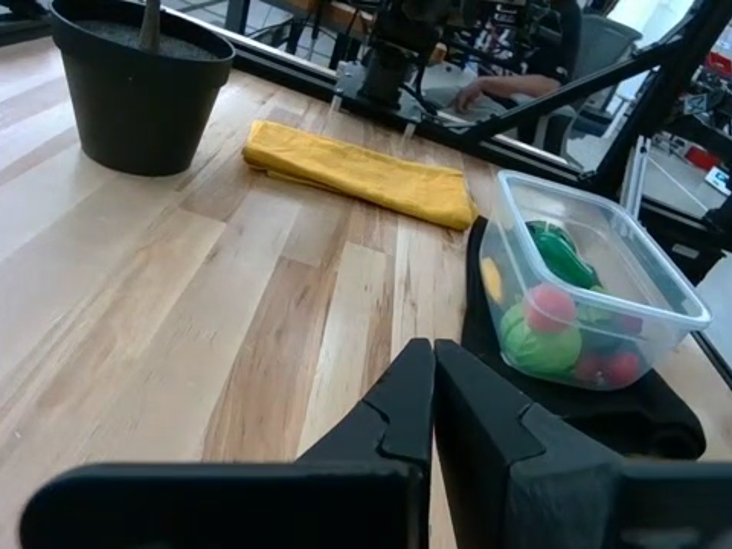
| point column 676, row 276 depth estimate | 32.6 centimetres |
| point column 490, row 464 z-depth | 6.5 centimetres |
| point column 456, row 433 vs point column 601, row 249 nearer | point column 456, row 433 |
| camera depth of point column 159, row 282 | 30.4 centimetres |
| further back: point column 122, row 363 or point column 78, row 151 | point column 78, row 151 |
